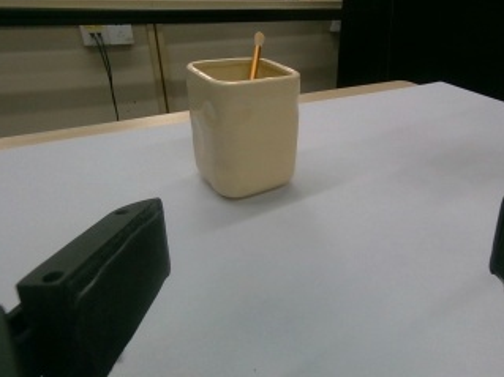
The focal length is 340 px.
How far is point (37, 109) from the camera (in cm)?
122.1
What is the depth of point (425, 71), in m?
1.377
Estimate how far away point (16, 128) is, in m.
1.209
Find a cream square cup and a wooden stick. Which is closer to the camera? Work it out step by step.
Cream square cup: at (244, 125), depth ≈ 27.7 cm
Wooden stick: at (255, 54), depth ≈ 33.0 cm
Compare the depths: 27.7 < 33.0
Closer: cream square cup
